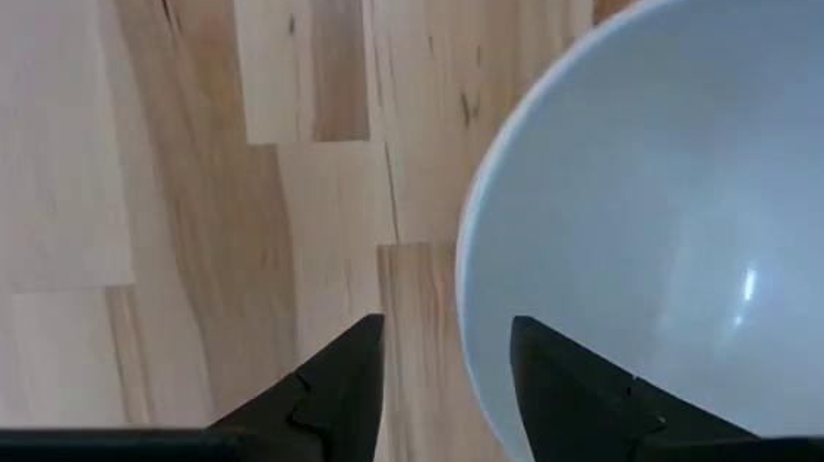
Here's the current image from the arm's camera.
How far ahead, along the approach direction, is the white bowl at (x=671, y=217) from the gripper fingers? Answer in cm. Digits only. 8.9
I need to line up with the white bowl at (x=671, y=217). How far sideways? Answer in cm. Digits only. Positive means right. 9.4
